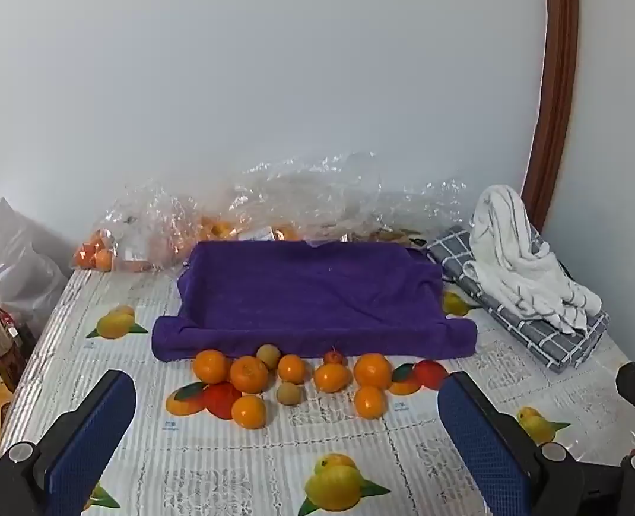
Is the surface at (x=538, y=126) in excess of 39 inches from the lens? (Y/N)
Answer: N.
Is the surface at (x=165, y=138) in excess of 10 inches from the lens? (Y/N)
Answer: Y.
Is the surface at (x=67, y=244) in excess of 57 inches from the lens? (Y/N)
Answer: N.
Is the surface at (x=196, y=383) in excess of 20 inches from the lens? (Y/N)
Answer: N.
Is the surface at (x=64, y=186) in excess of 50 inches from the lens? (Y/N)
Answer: N.
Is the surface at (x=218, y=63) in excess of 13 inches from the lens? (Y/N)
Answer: Y.
